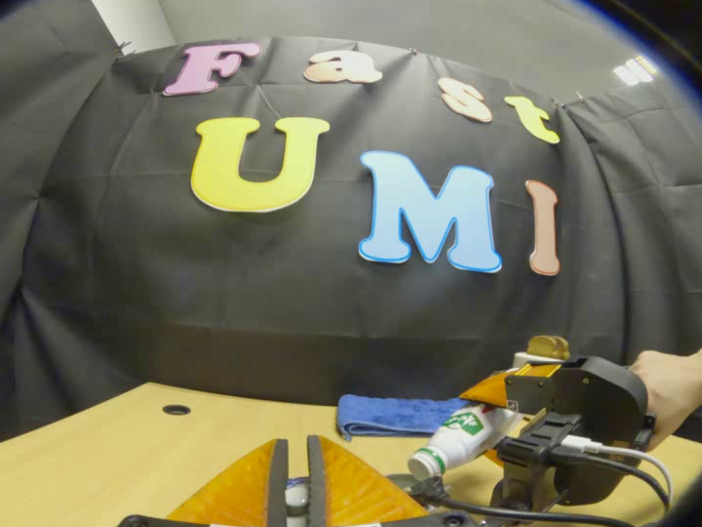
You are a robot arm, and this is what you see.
Subtracting the depth of the teapot lid near (296, 500) from that of the blue cloth near (391, 416) gives 46.7 cm.
Subtracting the depth of the surface at (70, 446) from that of the surface at (376, 124) gives 60.6 cm.
Subtracting the depth of the surface at (197, 418) from that of the surface at (59, 263) gives 7.4 cm.
Subtracting the depth of the surface at (150, 478) from that of the surface at (442, 245) gives 52.2 cm.
From the look of it, the surface at (535, 214) is 82.9 cm from the camera.
